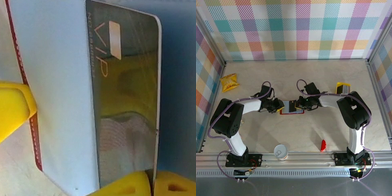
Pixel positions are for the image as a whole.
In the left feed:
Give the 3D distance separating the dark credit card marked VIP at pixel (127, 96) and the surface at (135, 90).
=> roughly 0.5 centimeters
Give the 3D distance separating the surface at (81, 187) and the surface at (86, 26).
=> roughly 7.8 centimeters
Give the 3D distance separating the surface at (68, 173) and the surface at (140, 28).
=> roughly 9.7 centimeters
